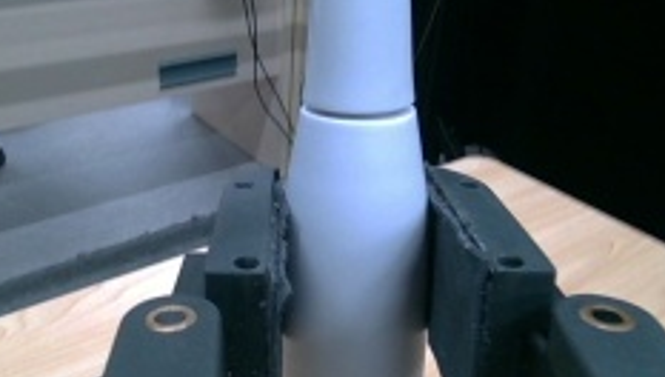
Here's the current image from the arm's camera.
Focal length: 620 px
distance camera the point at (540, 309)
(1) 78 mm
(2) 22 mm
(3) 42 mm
1

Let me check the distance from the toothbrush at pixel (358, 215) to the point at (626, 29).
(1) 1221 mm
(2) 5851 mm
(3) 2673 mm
1

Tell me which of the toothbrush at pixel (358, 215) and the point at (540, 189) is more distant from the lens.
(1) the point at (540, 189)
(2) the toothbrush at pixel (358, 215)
1

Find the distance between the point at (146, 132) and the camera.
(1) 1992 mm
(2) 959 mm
1

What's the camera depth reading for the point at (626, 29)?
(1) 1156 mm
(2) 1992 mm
1

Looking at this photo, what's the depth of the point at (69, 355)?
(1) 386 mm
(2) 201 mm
1

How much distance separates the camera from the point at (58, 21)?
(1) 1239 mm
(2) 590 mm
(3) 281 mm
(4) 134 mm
1

